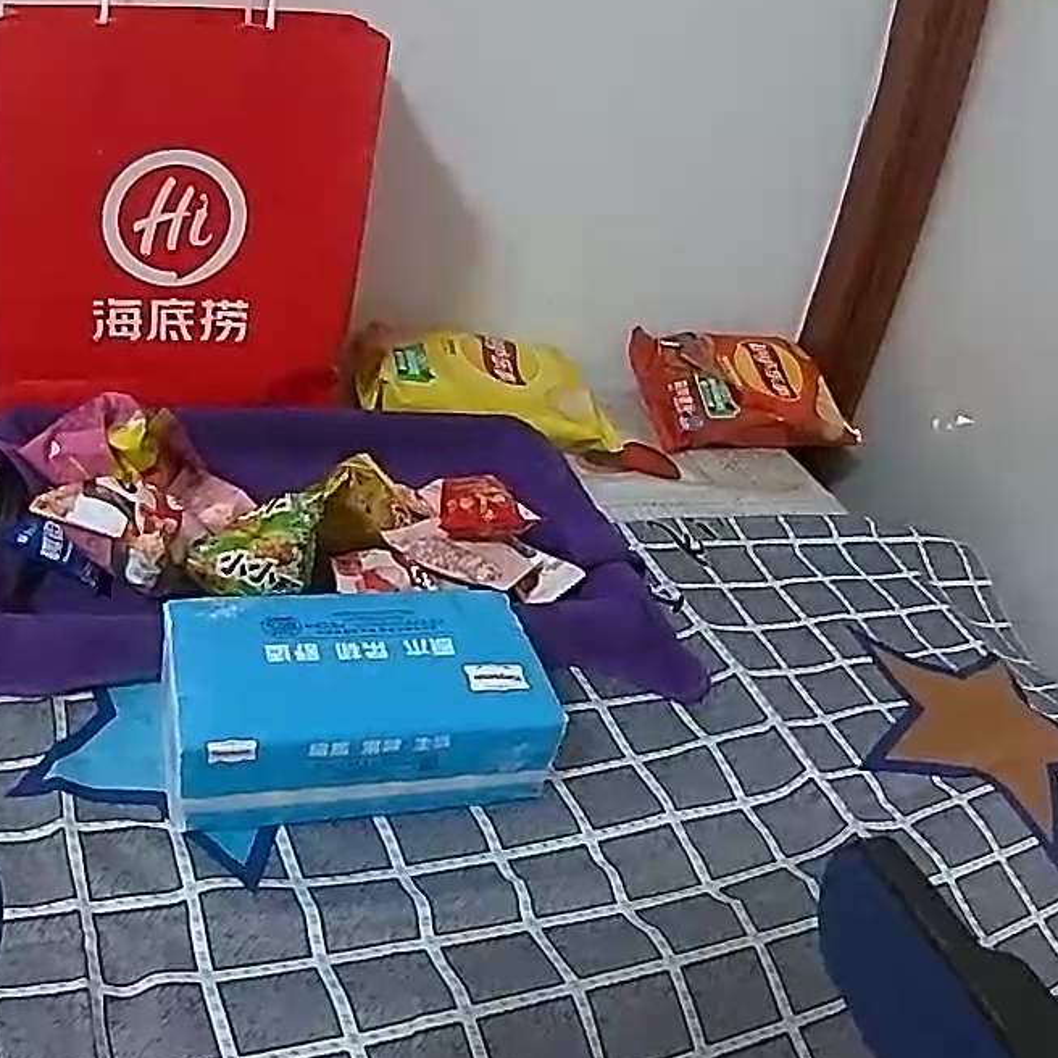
Out of the grey checked cloth near <429, 974> and the yellow chip bag near <486, 386>, closest to the camera is the grey checked cloth.
The orange chip bag near <736, 389> and the grey checked cloth near <429, 974> are 57 centimeters apart.
Looking at the red paper bag near <179, 200> and the orange chip bag near <736, 389>, what sits nearer the lens is the red paper bag.
To fit around the blue tissue pack, the fingers should spread 9 centimeters.
By my estimate, the purple cloth near <591, 523> is 56 centimeters from the camera.
The segment joining the red paper bag near <179, 200> and the purple cloth near <591, 523> has a length of 30 centimeters.
